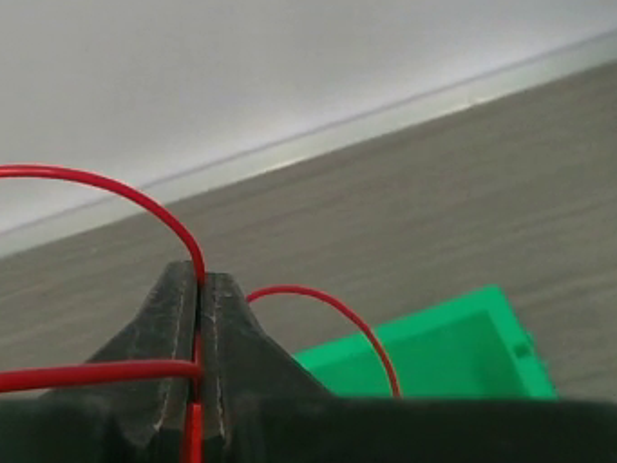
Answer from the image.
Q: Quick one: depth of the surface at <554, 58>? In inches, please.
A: Close to 20.3 inches.
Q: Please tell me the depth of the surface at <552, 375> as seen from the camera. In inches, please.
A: 16.0 inches.
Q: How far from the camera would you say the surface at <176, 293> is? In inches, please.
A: It's 4.9 inches away.
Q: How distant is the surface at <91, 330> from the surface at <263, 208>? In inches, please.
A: It comes to 5.9 inches.
